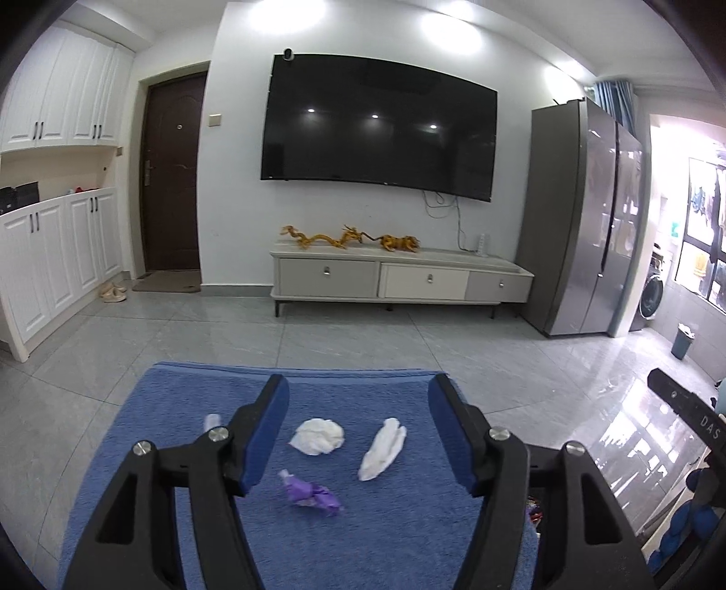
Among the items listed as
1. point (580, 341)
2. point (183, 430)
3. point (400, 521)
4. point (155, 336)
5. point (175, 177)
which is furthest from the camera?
point (175, 177)

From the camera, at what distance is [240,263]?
1.783m

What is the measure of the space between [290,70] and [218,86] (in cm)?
51.4

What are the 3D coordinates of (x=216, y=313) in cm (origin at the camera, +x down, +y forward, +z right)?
(4.7, 164.2, -92.4)

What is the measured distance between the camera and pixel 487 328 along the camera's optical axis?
1771 millimetres

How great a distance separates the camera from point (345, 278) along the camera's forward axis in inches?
64.01

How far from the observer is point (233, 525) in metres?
0.044

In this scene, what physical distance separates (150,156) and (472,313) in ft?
10.484

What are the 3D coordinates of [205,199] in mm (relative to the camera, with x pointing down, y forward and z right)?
(-718, 1567, -1028)

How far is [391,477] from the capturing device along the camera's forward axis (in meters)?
0.308

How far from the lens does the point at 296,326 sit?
5.239ft

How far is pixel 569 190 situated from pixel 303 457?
203.9cm

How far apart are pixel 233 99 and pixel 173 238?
4.775 ft

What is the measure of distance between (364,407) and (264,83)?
1918 millimetres

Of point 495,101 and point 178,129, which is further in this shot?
point 178,129

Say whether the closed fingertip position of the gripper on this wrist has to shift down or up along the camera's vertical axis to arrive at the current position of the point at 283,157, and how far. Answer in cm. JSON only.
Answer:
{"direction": "up", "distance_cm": 93.6}

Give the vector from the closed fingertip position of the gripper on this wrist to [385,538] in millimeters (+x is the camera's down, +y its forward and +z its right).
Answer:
(222, 96, 29)

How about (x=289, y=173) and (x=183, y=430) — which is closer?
(x=183, y=430)

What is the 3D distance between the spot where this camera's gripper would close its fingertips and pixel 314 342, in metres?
1.357

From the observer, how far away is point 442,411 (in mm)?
97

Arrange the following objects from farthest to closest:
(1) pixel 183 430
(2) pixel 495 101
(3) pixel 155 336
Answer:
(2) pixel 495 101 → (3) pixel 155 336 → (1) pixel 183 430

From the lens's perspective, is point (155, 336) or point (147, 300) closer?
point (155, 336)

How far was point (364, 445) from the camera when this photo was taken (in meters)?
0.354

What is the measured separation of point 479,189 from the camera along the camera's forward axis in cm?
170.5

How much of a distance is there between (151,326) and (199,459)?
5.960ft

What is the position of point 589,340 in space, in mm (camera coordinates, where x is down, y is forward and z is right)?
(281, 1705, 1901)

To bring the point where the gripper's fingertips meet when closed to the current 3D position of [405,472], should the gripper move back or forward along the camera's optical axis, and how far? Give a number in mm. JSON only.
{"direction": "forward", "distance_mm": 186}
